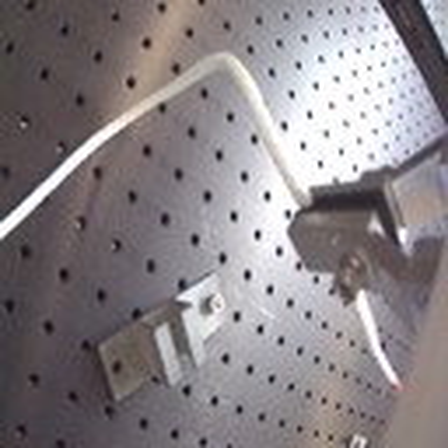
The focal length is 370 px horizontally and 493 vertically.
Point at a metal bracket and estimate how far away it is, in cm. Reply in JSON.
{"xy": [152, 344], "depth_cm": 21.0}
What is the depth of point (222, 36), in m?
0.27
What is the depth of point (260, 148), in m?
0.29
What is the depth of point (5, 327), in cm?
17.8
